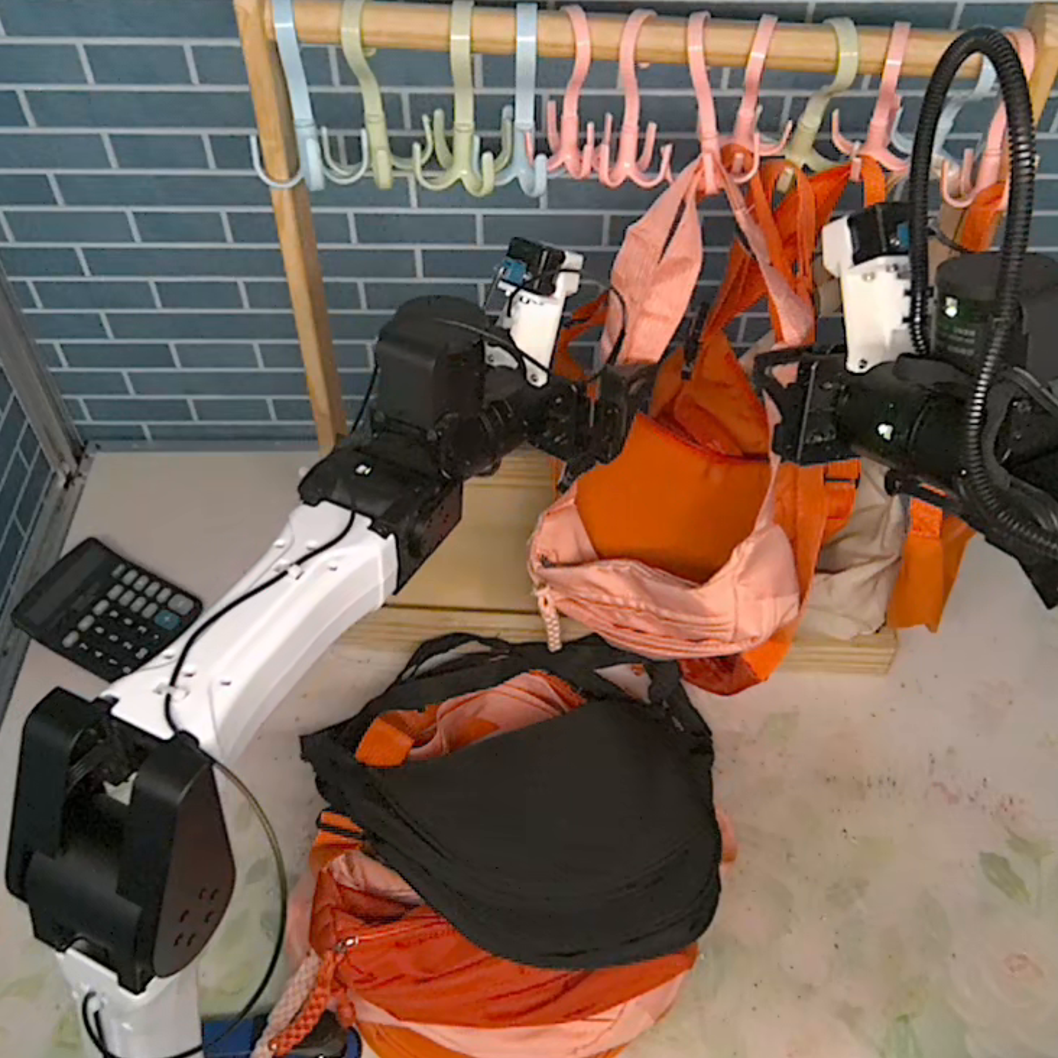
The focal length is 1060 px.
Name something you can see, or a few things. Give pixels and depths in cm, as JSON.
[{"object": "black desk calculator", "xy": [94, 609], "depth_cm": 105.7}]
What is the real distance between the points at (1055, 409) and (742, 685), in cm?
44.1
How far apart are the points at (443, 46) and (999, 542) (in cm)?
47.4
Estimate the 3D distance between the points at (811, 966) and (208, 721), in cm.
58.7
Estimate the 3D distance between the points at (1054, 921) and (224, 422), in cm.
98.8
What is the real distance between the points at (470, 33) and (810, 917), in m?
0.728
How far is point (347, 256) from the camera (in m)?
1.066
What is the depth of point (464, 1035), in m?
0.746
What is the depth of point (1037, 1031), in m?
0.837
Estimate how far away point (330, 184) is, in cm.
77.4
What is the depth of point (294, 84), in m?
0.740
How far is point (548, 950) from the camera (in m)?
0.719
